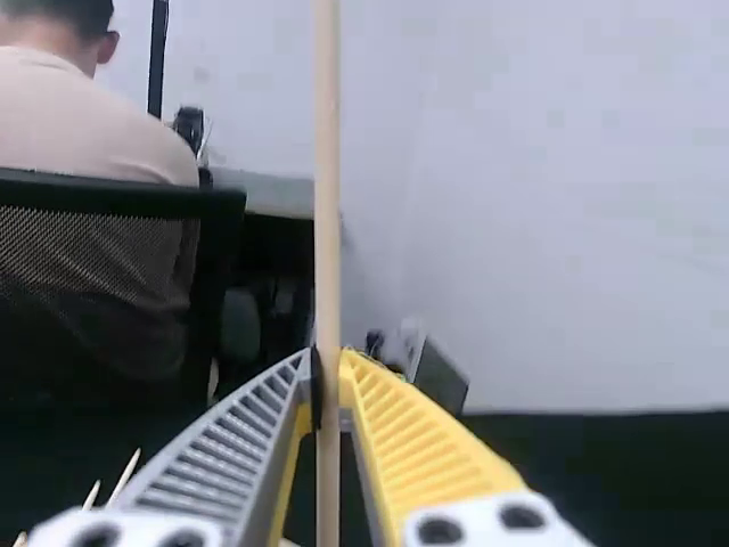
Query: I'm trying to tell which is farther from the camera, the chair at [115, 296] or the spot at [394, 89].
Result: Between the chair at [115, 296] and the spot at [394, 89], the more distant from the lens is the spot at [394, 89].
Query: What is the distance between the camera and the spot at [429, 132]?
Result: The camera depth at the spot at [429, 132] is 1.597 m.
Query: Tell me the distance from the camera to the spot at [373, 255].
Result: The distance from the camera to the spot at [373, 255] is 1.842 m.
